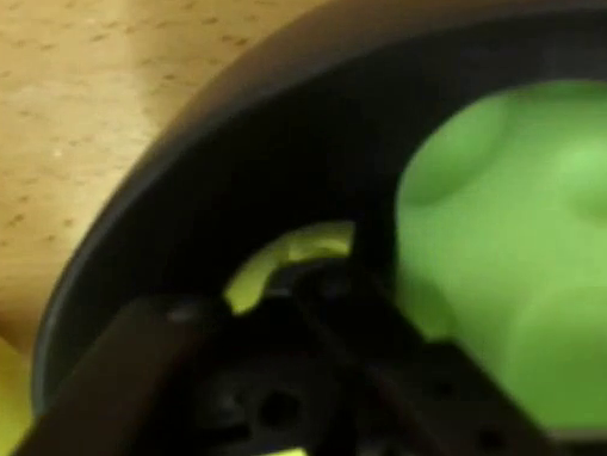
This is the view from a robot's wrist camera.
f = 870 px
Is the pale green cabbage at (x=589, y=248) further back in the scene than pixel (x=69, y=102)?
No
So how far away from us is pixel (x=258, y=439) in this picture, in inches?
4.6
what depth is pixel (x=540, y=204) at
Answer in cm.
12.3
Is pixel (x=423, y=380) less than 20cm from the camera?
Yes
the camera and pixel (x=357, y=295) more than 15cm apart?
No
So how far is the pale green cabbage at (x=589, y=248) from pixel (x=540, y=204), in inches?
0.4
